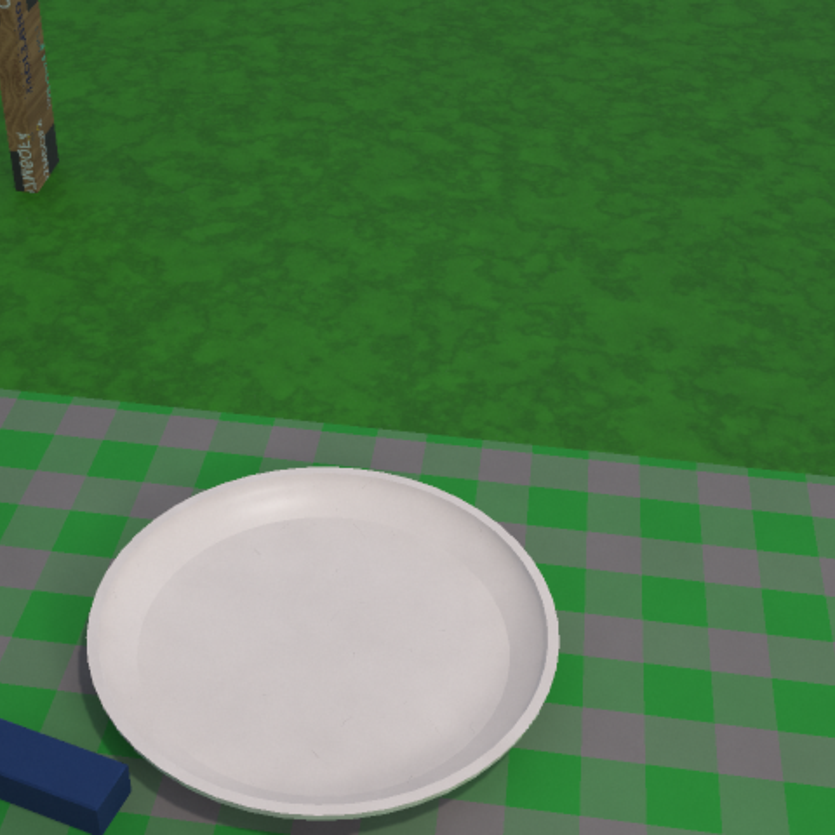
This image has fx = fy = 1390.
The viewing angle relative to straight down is 52 deg.
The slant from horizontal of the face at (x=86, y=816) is 89 deg.
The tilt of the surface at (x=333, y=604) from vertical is 90 deg.
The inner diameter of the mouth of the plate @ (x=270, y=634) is 17cm.
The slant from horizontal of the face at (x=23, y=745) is 0 deg.
